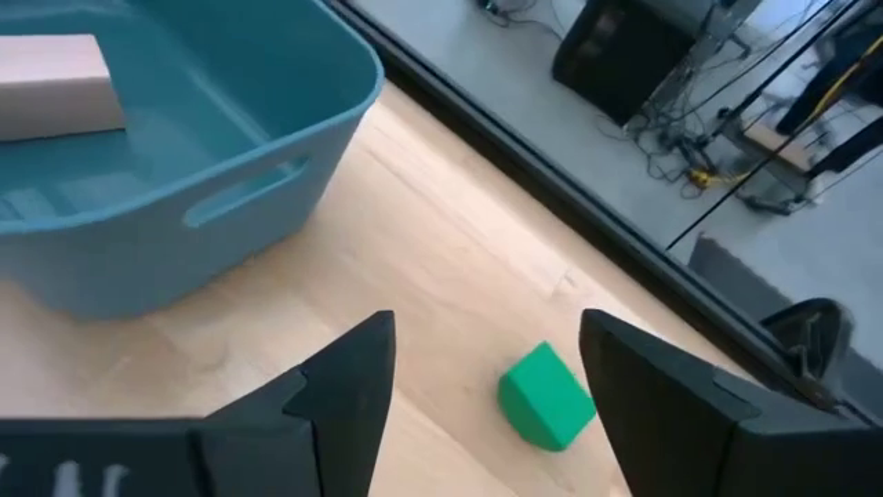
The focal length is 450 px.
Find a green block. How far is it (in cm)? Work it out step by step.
Pixel: (547, 406)
Opposite edges: (515, 365), (573, 438)
Size in pixels = √((573 - 515)² + (438 - 365)²) = 93 px
Real size ≈ 3.7 cm
Distance from the camera = focal length × real size / size in pixels = 450 × 3.7 / 93 = 17.9 cm
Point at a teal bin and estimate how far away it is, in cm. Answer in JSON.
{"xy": [140, 206], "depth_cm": 11.0}
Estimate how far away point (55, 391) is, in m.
0.145
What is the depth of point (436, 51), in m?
2.049
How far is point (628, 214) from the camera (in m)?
1.944
